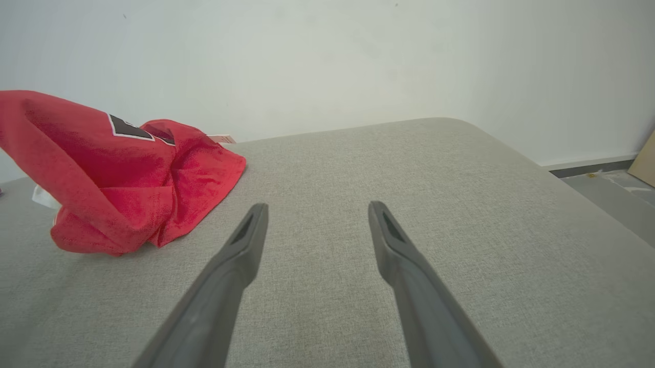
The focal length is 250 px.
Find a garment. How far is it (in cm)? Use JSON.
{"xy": [123, 174], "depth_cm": 25.7}
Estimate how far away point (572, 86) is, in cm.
63.5
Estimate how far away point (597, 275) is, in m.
0.20
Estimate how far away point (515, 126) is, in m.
0.69
